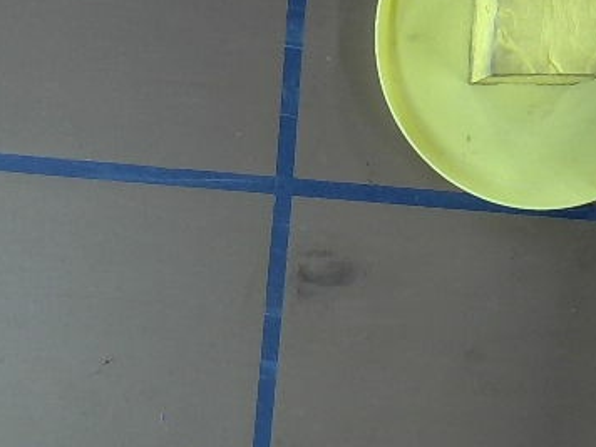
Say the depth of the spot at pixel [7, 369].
Approximately 45.0 cm.
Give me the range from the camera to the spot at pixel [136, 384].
The camera is 44.9 cm from the spot at pixel [136, 384].
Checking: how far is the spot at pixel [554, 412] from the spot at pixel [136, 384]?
~24.5 cm
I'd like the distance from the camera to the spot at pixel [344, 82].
It's about 43.0 cm away.
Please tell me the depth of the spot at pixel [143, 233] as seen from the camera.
That's 44.0 cm.
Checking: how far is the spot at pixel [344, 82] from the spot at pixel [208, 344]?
Around 16.6 cm.
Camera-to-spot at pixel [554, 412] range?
Roughly 44.5 cm from the viewpoint.
